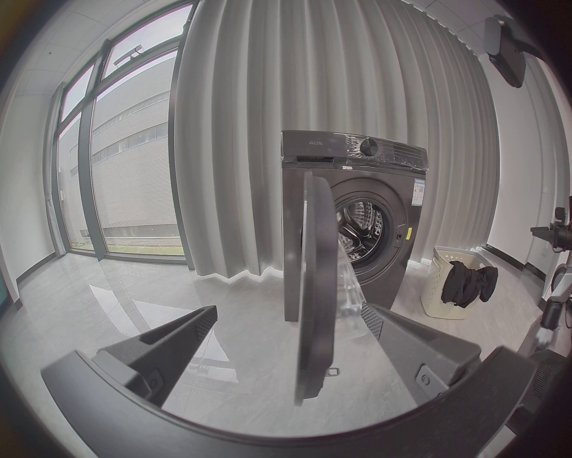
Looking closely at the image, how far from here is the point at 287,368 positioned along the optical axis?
0.495m

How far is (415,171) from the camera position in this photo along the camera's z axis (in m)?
0.470

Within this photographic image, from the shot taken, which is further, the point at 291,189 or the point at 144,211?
the point at 144,211

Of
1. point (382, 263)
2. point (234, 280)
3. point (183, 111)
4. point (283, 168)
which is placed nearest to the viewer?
point (283, 168)

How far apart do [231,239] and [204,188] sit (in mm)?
375

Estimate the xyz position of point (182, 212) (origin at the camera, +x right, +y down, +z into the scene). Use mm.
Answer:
(-675, -110, 902)

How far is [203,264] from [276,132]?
3.358 ft

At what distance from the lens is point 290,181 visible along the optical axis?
0.498m

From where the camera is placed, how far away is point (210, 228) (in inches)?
38.37

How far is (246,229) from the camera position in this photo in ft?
3.264

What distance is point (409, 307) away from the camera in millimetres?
717

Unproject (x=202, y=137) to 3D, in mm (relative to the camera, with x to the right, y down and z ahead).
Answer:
(-510, -559, 796)

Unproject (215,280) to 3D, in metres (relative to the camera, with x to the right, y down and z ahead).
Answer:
(-0.519, 0.383, 1.063)

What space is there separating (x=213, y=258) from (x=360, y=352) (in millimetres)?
1061

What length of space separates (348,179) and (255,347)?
789mm

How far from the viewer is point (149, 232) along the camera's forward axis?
4.051 feet

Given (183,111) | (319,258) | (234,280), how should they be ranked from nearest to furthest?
(319,258), (183,111), (234,280)

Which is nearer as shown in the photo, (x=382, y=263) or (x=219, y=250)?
(x=382, y=263)

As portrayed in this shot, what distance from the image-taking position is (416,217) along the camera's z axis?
0.534m

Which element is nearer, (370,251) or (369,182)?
(369,182)

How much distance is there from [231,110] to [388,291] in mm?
1320

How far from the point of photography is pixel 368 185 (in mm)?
500

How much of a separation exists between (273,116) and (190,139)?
52.9 centimetres
